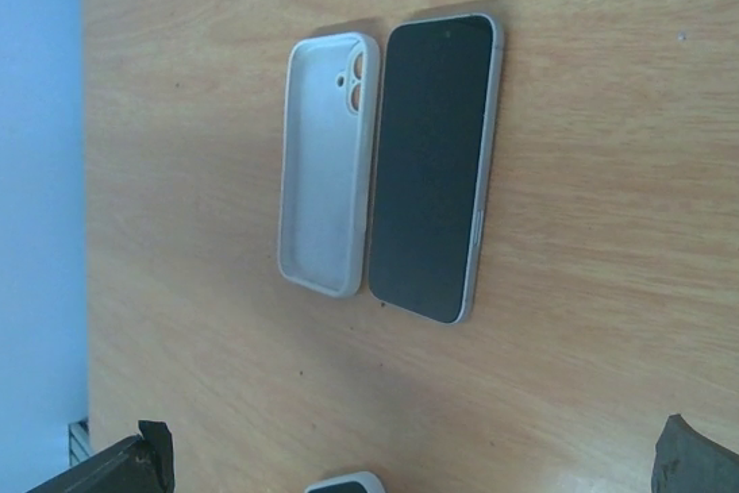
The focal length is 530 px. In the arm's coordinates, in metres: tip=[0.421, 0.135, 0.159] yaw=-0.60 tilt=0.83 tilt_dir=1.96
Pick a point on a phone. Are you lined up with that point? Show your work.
Phone: pixel (442, 62)
Going straight down, the gripper lands at: (670, 354)
Error right in the picture: about -0.100 m
Error up in the picture: about 0.130 m
Picture right, in the arm's axes = (cos(yaw), sin(yaw)) = (cos(-0.60), sin(-0.60)) = (0.825, -0.565)
Picture up, in the arm's axes = (-sin(yaw), cos(yaw)) = (0.565, 0.825)
Move = error right * picture right + error up * picture up = -0.100 * (0.825, -0.565) + 0.130 * (0.565, 0.825) = (-0.009, 0.164) m
Goal = tip + move = (0.421, 0.135) + (-0.009, 0.164) = (0.412, 0.299) m
Distance to move = sqrt((-0.009)^2 + 0.164^2) = 0.164 m
Lined up (within 0.02 m)? 0.164 >= 0.02, so no
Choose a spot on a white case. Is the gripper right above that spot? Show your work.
White case: pixel (327, 137)
Going straight down, the gripper lands at: (670, 354)
Error right in the picture: about -0.196 m
Error up in the picture: about 0.111 m
Picture right, in the arm's axes = (cos(yaw), sin(yaw)) = (cos(-0.60), sin(-0.60)) = (0.825, -0.565)
Picture up, in the arm's axes = (-sin(yaw), cos(yaw)) = (0.565, 0.825)
Move = error right * picture right + error up * picture up = -0.196 * (0.825, -0.565) + 0.111 * (0.565, 0.825) = (-0.099, 0.202) m
Goal = tip + move = (0.421, 0.135) + (-0.099, 0.202) = (0.322, 0.337) m
Distance to move = sqrt((-0.099)^2 + 0.202^2) = 0.225 m
Lined up (within 0.02 m)? 0.225 >= 0.02, so no
